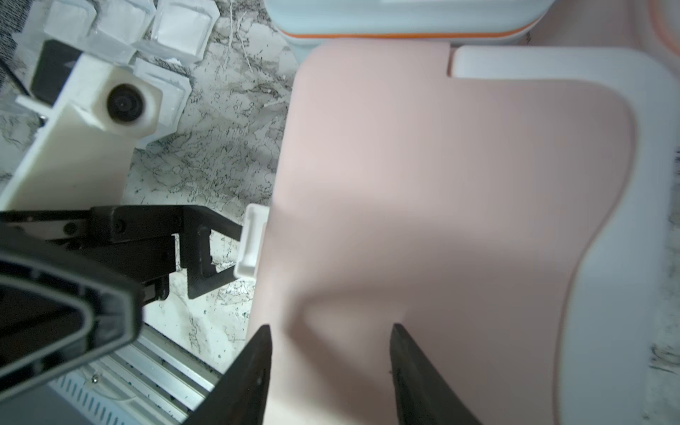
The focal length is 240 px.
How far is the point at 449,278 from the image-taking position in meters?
0.099

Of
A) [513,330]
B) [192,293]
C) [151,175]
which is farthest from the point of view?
[151,175]

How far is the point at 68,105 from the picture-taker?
0.382 feet

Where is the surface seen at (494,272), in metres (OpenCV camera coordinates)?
(0.066, 0.025, 0.095)

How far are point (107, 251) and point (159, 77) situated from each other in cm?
29.8

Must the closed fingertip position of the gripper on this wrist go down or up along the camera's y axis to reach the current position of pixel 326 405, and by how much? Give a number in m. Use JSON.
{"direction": "down", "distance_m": 0.030}

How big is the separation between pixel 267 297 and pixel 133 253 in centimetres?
9.6

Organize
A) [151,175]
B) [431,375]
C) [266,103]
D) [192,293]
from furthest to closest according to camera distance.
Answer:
[151,175] > [266,103] > [192,293] > [431,375]

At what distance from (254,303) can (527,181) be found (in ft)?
0.426

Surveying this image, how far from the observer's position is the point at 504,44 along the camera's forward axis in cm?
12.6

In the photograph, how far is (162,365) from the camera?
29.7cm

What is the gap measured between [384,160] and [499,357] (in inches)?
3.42

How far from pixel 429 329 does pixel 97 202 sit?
0.615 ft

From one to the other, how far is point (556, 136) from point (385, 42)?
3.20 inches

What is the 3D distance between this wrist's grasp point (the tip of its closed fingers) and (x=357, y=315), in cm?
1.6

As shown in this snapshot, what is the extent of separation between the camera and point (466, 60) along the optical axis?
0.343 ft

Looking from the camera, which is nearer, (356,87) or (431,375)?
(431,375)

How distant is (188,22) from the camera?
32.6cm

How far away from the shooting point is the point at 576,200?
0.090 m

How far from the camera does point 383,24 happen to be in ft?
0.398

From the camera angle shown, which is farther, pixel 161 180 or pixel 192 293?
pixel 161 180

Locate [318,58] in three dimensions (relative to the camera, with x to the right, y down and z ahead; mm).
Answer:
(-6, -70, 120)

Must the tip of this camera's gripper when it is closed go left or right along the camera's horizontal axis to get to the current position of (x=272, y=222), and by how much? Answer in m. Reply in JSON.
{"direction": "left", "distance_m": 0.029}

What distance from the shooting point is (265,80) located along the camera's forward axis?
0.295m

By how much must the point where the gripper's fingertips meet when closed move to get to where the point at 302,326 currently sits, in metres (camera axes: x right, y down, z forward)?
(-0.013, 0.000, 0.013)

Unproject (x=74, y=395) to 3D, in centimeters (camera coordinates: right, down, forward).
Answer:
(-34.2, 23.6, 31.7)

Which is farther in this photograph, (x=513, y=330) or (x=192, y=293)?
(x=192, y=293)
